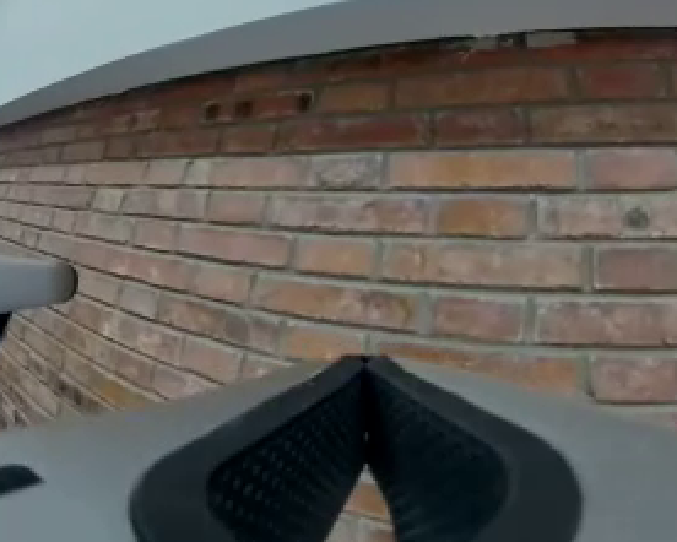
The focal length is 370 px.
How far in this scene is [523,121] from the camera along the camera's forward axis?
395mm

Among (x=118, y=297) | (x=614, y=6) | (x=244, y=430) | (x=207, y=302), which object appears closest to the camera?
(x=244, y=430)

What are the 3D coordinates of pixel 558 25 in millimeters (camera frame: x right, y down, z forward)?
(263, -279, 330)

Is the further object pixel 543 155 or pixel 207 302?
pixel 207 302

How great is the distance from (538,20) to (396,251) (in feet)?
1.090

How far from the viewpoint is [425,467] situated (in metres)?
0.091

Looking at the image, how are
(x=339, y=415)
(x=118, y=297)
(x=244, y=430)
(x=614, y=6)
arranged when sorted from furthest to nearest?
(x=118, y=297), (x=614, y=6), (x=339, y=415), (x=244, y=430)

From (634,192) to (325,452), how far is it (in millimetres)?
431

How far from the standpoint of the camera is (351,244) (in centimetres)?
48.2

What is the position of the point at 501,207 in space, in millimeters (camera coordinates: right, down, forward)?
(191, -69, 405)

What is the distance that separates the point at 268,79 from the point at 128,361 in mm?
557

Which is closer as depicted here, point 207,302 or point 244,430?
point 244,430

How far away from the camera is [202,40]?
46.7 centimetres

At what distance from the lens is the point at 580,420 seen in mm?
73

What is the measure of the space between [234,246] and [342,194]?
19.0cm

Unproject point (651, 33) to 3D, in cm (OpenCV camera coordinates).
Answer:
(40.9, -28.4, 31.8)

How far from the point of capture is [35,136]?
0.958 m

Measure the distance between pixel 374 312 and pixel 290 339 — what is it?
12.3 centimetres

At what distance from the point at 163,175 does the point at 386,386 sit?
2.226ft

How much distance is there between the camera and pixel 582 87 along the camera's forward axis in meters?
0.363

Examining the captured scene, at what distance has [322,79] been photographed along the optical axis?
0.522 meters

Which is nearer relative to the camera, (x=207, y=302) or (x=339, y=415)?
(x=339, y=415)

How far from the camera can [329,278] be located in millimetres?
493
